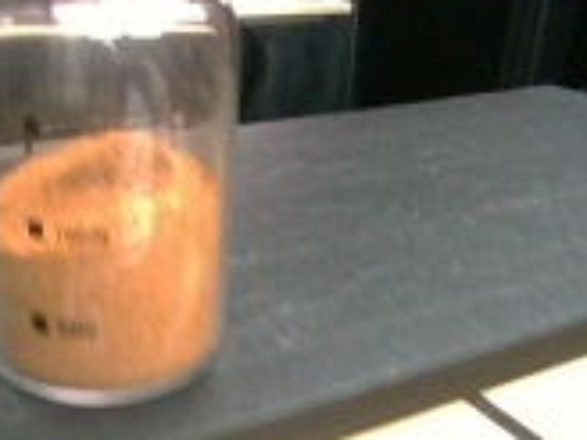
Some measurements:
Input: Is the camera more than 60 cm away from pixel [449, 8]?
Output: yes
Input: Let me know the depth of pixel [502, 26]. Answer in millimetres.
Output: 1474 mm
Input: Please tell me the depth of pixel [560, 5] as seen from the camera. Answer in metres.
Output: 1.463 m
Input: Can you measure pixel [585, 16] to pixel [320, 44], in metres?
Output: 0.915 m
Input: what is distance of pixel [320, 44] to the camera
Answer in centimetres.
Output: 229.0 cm
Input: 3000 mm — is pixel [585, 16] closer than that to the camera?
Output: yes
